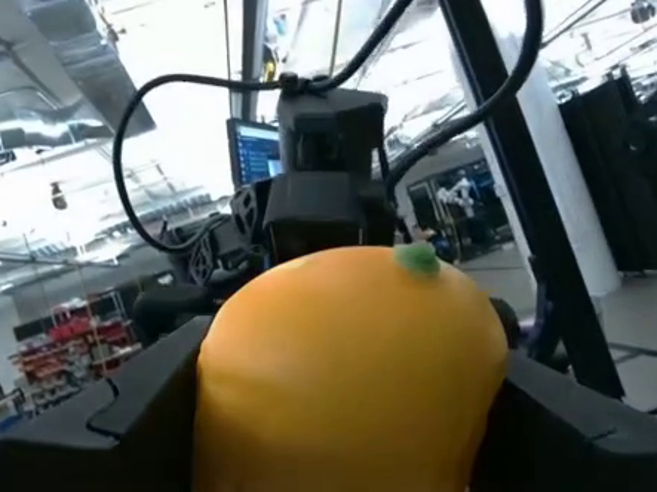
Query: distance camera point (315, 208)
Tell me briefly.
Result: Looks like 0.7 ft.
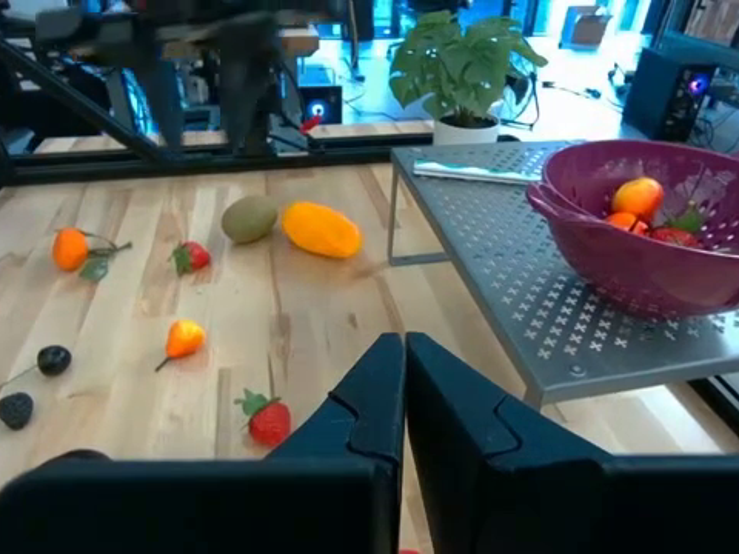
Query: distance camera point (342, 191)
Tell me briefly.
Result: Looks like 2.4 ft.
